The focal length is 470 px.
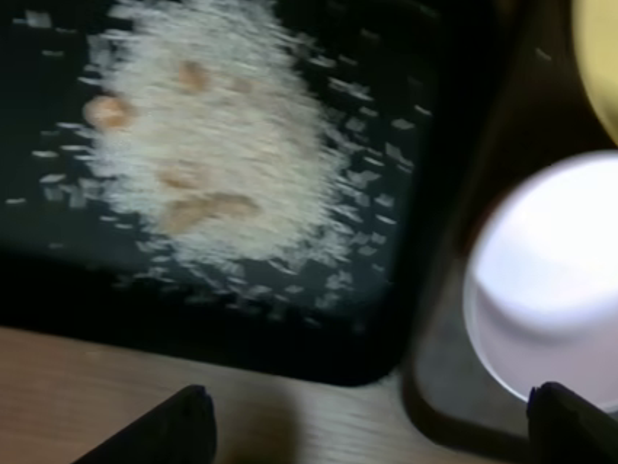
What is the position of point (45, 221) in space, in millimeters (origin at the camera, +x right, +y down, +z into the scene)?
(-125, -5, 243)

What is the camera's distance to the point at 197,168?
22.8cm

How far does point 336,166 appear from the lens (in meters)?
0.23

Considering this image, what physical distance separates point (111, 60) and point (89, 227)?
0.258 feet

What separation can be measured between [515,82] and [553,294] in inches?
4.41

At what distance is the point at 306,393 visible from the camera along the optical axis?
263 millimetres

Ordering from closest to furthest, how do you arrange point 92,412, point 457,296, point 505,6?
point 505,6 < point 457,296 < point 92,412

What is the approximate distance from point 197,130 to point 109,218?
62mm

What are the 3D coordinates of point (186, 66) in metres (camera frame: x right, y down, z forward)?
(-0.054, -0.074, 0.221)

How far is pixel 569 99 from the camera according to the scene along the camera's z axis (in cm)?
21.9

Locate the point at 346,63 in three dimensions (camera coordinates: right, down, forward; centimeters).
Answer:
(1.8, -7.8, 22.0)

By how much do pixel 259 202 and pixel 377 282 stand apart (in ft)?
0.24

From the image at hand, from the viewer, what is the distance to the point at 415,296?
0.713ft

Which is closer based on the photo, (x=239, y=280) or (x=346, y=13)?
(x=346, y=13)

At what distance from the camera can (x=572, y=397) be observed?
0.250 feet

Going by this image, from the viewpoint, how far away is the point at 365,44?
21.8 cm

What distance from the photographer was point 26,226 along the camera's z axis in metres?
0.24

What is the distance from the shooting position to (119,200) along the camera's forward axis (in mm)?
238

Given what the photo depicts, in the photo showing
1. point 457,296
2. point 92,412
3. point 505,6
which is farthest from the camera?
point 92,412

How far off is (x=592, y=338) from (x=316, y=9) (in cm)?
21.4

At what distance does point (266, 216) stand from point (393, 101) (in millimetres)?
82

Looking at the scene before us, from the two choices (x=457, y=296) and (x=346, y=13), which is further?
(x=457, y=296)

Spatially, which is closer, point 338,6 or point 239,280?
point 338,6
